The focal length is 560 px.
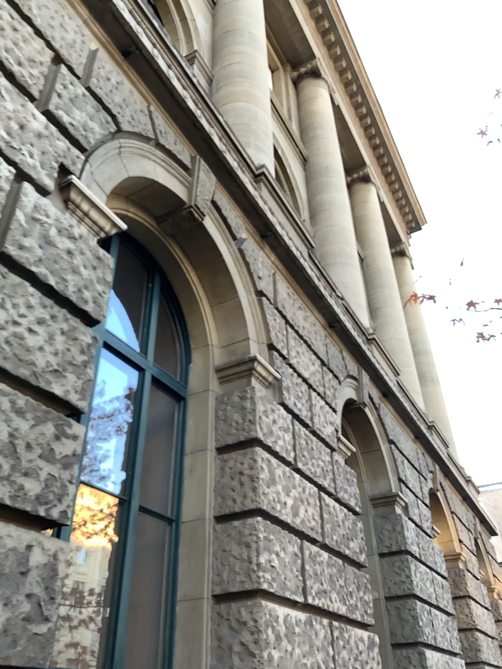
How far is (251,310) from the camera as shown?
4.91 meters

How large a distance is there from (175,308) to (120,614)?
2.42 metres

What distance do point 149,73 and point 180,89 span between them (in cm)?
38

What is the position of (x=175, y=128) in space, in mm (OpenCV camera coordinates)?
(-590, -1577, 4422)

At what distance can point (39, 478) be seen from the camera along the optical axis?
2.22 meters

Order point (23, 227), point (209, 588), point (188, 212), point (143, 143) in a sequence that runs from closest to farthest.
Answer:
1. point (23, 227)
2. point (209, 588)
3. point (143, 143)
4. point (188, 212)

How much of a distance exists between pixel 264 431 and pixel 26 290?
8.03 feet

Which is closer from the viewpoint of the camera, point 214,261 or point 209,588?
point 209,588

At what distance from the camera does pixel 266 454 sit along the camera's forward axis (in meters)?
4.34

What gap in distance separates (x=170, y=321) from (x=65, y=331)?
207 cm

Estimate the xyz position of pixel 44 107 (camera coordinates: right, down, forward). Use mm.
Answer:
(-1108, -1190, 3020)

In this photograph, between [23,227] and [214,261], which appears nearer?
[23,227]

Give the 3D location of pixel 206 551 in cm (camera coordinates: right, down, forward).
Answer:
(-29, 152, 380)

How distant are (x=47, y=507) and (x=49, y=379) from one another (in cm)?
53

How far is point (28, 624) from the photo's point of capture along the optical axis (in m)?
2.00

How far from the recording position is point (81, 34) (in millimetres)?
3613

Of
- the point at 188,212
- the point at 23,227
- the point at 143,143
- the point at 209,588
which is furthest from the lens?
the point at 188,212

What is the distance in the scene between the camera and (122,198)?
412cm

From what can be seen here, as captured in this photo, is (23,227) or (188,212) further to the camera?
(188,212)

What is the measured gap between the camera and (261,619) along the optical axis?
12.0ft

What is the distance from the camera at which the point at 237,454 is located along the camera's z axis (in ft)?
13.4

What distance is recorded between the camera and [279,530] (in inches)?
161

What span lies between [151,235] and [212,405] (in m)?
1.44
